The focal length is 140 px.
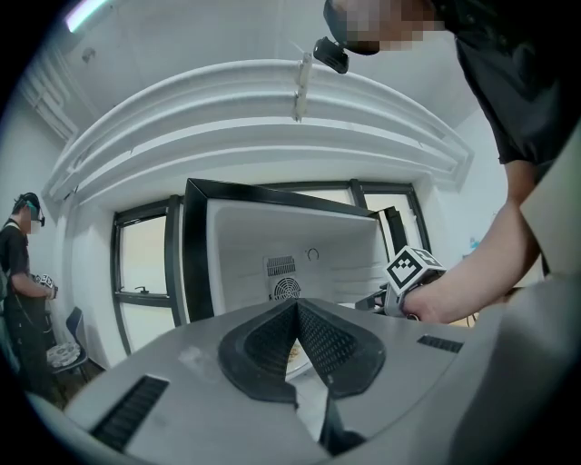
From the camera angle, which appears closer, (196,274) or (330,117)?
(196,274)

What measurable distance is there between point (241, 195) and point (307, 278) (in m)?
0.345

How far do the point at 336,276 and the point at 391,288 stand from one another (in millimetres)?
241

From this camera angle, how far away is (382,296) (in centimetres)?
22.4

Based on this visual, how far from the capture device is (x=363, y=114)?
70.6 centimetres

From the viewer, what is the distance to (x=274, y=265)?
365 mm

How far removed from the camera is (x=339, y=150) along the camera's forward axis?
3.165 ft

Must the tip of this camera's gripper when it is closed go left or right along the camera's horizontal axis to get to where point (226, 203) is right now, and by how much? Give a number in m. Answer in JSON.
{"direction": "left", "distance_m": 0.074}

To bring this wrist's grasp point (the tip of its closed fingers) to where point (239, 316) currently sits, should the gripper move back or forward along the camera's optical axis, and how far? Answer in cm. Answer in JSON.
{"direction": "back", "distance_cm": 3.2}

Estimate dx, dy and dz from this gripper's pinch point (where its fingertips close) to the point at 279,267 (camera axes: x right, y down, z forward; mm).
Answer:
(-47, 43, 261)

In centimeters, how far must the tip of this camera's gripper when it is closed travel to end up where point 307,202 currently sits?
12.5

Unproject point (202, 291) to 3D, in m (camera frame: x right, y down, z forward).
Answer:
(-0.076, 0.049, 0.098)

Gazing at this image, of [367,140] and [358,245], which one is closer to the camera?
[358,245]

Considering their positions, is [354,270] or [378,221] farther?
[354,270]

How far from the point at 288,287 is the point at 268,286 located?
55 millimetres

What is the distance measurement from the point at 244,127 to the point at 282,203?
958 mm

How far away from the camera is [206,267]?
104mm

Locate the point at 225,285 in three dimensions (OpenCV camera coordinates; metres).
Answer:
(-0.154, 0.121, 0.284)

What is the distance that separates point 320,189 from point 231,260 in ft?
3.600

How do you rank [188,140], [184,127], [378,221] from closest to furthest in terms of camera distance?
[378,221] → [184,127] → [188,140]

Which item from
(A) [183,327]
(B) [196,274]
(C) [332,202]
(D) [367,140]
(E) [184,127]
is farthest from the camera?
(D) [367,140]

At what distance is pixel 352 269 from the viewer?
1.254ft

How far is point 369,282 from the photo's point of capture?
1.114ft

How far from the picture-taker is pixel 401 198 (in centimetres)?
135.4

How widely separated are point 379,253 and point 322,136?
1.005 meters

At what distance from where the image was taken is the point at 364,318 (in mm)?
71

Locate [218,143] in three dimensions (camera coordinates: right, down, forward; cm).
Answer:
(-54.4, -64.7, 82.4)
